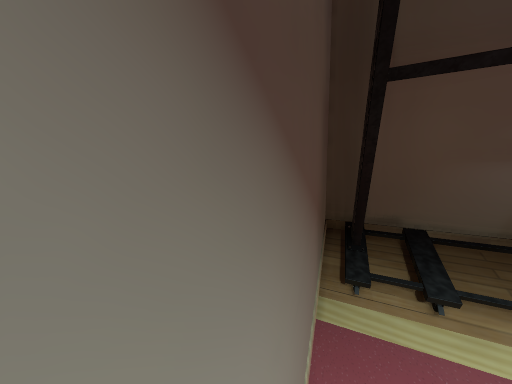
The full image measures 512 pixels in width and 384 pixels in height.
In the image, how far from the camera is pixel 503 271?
49.71 inches

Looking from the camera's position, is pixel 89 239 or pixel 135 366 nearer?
pixel 89 239

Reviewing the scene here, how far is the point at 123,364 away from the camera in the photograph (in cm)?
9.0

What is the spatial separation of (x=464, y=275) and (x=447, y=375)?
704 millimetres

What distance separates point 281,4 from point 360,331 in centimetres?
149.2

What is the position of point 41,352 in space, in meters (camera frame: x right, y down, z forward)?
(-0.073, 0.055, 0.064)

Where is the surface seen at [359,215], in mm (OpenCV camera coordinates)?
(724, 164, 1310)

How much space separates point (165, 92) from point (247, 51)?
0.12 meters

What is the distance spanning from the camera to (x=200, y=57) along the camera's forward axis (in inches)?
4.94

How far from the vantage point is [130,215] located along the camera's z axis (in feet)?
0.29

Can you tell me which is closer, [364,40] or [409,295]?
[364,40]

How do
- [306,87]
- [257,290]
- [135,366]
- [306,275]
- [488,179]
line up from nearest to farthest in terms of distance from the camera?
[135,366], [257,290], [306,87], [306,275], [488,179]

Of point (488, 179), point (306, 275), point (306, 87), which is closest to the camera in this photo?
point (306, 87)

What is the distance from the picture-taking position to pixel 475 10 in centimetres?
90.7

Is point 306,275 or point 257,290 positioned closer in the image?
point 257,290

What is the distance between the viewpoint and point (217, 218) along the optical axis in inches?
6.09

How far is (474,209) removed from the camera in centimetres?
133.8

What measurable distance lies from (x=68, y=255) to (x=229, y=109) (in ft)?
0.46

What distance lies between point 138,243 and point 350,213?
73.85 inches

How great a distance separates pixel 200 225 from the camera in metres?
0.14

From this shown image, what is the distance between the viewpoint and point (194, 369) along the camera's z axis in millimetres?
139

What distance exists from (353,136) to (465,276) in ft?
3.99

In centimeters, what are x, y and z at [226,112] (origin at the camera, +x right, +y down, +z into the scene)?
(-2.5, -6.7, 15.8)
